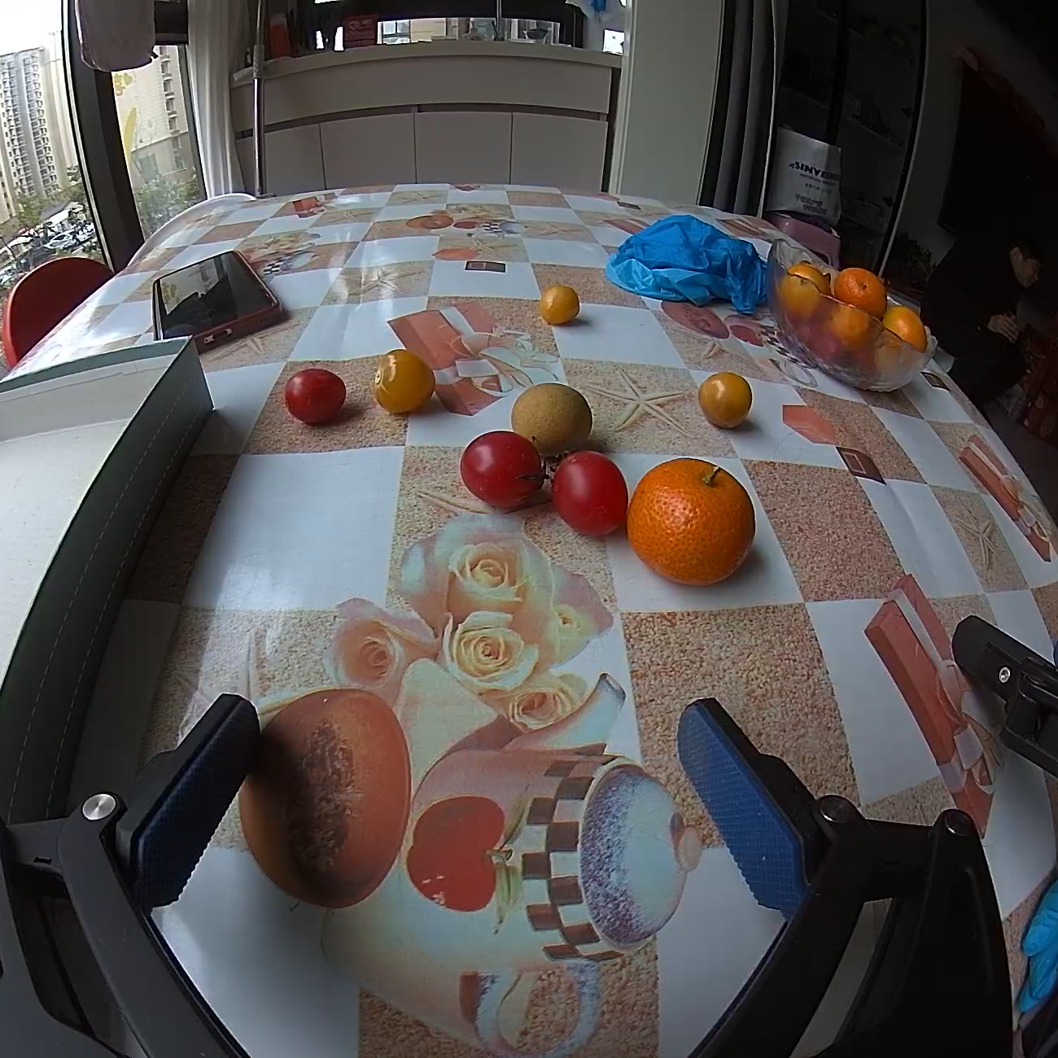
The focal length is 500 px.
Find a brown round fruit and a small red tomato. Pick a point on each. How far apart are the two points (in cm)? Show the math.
Brown round fruit: pixel (549, 413), depth ≈ 15.9 cm
Small red tomato: pixel (590, 494), depth ≈ 14.2 cm
Difference in the image plane ≈ 3.0 cm
Depth difference = 15.9 − 14.2 = 1.7 cm
Distance = √(difference in the image plane² + depth difference²) = √(3.0² + 1.7²) = 3.4 cm
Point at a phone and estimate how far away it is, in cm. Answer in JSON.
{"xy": [215, 299], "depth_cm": 25.8}
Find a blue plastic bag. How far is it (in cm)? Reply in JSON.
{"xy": [680, 259], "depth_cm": 26.2}
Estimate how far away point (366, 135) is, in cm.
109.5
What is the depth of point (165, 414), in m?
0.154
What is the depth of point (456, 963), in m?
0.081
